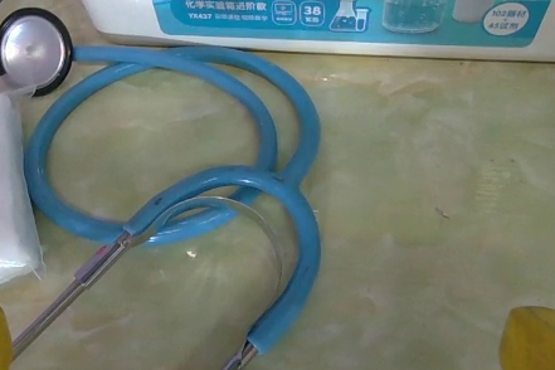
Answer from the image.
From the viewpoint of this photo, the blue stethoscope @ (34, 52) is 25.3 cm away.
Relative to the jaws, the side-to-side position of the blue stethoscope @ (34, 52) is 11.4 cm to the left.
